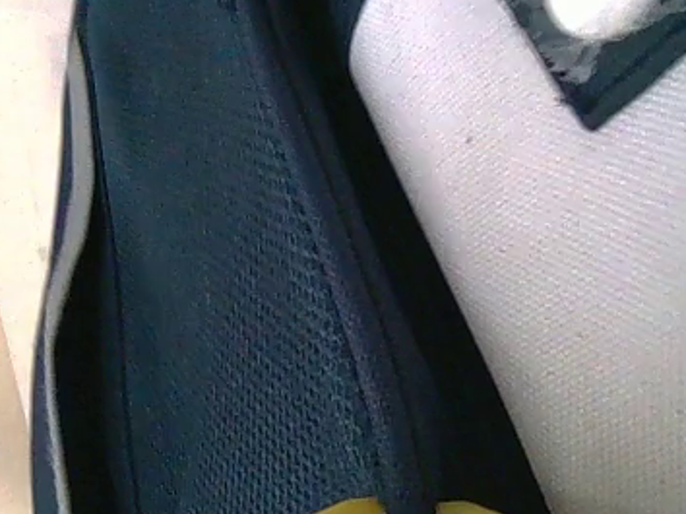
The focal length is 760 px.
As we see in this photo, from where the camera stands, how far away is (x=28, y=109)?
0.563m

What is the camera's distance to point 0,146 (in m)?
0.639

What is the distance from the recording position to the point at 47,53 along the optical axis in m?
0.509

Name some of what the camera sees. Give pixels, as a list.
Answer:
- backpack (229, 321)

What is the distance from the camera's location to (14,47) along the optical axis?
55.8 centimetres

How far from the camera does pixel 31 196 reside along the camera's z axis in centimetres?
59.9
